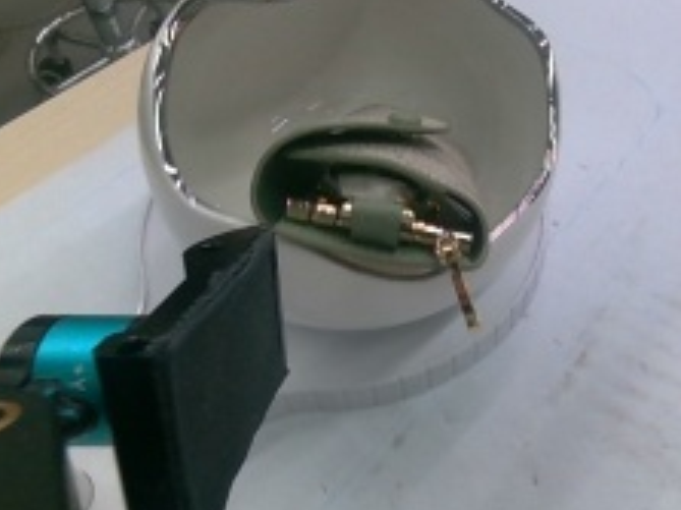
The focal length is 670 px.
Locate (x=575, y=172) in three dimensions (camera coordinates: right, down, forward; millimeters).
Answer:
(108, -38, 293)

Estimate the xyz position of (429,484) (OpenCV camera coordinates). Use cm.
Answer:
(3.0, 7.7, 21.9)

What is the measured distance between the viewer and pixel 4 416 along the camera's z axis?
7.0 cm

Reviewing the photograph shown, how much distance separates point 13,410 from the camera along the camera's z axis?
7.1cm

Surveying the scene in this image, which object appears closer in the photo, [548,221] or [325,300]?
[325,300]

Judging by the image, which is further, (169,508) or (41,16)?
(41,16)

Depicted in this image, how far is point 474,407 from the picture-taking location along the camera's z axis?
0.763ft

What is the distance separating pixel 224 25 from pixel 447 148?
0.083 m

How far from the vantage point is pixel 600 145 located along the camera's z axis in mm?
301

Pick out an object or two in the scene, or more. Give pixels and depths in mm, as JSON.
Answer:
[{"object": "grey-green zipped pouch", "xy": [377, 206], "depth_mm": 170}]

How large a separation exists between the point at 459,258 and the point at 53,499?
125 millimetres

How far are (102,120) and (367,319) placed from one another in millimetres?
234

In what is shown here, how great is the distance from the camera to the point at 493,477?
217 mm

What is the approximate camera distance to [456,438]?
0.745 ft

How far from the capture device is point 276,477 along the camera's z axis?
0.228 m

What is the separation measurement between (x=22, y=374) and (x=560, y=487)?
18.0cm

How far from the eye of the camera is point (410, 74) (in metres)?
0.261

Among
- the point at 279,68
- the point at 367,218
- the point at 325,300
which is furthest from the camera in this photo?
the point at 279,68
